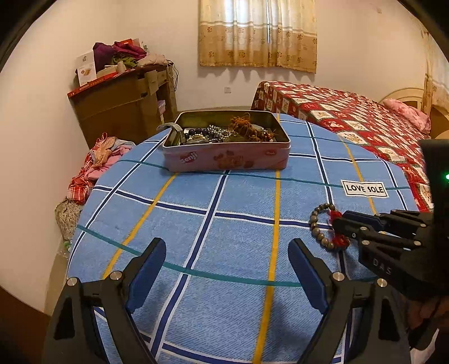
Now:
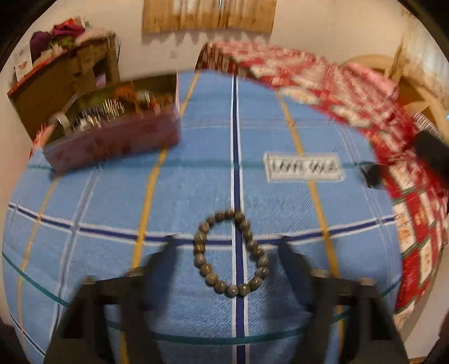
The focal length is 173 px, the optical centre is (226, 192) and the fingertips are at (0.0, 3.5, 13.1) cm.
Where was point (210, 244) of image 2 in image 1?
[320, 226]
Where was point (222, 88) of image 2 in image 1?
[300, 129]
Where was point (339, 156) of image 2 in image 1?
[384, 183]
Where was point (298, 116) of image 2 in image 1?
[356, 153]
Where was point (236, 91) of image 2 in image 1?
[312, 133]
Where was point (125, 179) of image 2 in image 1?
[252, 184]
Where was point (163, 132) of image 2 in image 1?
[279, 156]
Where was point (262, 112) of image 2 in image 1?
[333, 150]
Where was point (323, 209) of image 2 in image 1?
[377, 211]
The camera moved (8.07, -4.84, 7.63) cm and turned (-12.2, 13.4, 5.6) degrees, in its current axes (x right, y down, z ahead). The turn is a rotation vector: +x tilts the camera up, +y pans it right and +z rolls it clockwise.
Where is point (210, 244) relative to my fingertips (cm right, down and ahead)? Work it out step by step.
Match in image 1: (320, 226)
Lens distortion: too large to triangulate
Depth by eye ≈ 12.6 cm
Right of the camera = (x − centre x) × depth ÷ focal length = (210 − 226) × 12.6 ÷ 173 = -1.2 cm
Down from the camera = (y − centre y) × depth ÷ focal length = (244 − 192) × 12.6 ÷ 173 = 3.8 cm
From the fingertips = (right, down, depth) − fingertips = (-1.2, 3.8, 12.6) − (0.0, 3.5, 13.1) = (-1.2, 0.3, -0.5) cm
If I closed now, would that point be between the fingertips? yes
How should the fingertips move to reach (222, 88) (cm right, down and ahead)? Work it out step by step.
Match in image 1: (300, 129)
Lens distortion: too large to triangulate
Depth by eye ≈ 26.8 cm
Right of the camera ≈ -0.7 cm
Down from the camera ≈ -18.7 cm
From the fingertips = (right, down, depth) − fingertips = (-0.7, -18.7, 26.8) − (0.0, 3.5, 13.1) = (-0.7, -22.2, 13.7) cm
If I closed now, would that point be between the fingertips? no
